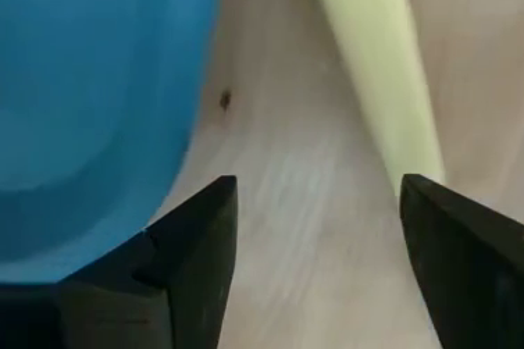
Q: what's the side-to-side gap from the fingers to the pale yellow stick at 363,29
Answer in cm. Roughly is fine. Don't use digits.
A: One centimetre to the right.
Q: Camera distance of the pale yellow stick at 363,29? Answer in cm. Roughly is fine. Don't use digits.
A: Eleven centimetres.
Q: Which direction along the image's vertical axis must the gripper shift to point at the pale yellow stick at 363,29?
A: Up.
